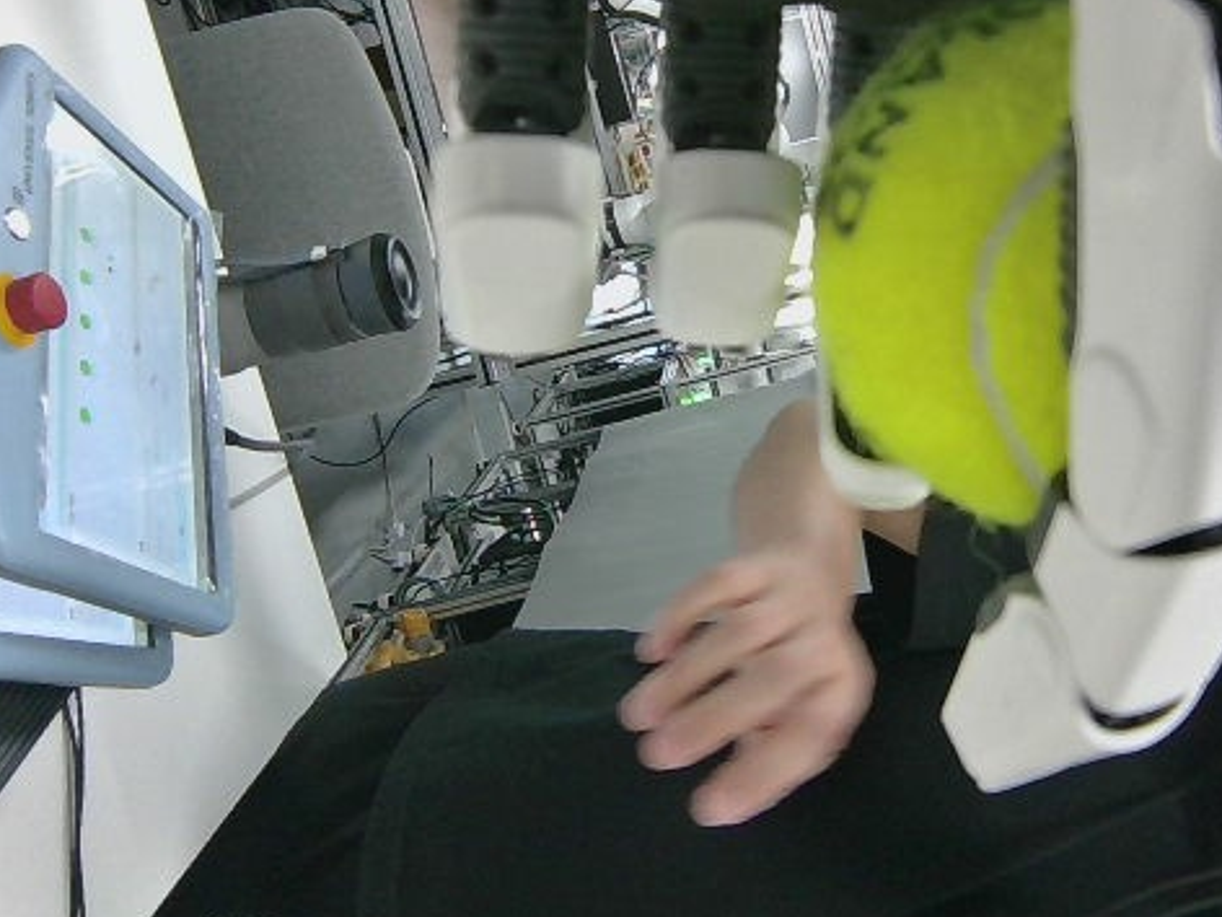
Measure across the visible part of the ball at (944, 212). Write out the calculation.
Real size ≈ 4.9 cm
Edges: (944, 11), (944, 496)
Apparent size = 496 − 11 = 485 px
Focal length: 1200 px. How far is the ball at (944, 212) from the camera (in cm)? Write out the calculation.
Distance = focal length × real size / apparent size = 1200 × 4.9 / 485 = 12.1 cm
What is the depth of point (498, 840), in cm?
80.5
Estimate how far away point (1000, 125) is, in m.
0.107
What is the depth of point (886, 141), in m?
0.113
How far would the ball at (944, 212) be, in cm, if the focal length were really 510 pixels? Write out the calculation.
Distance = focal length × real size / apparent size = 510 × 4.9 / 485 = 5.2 cm
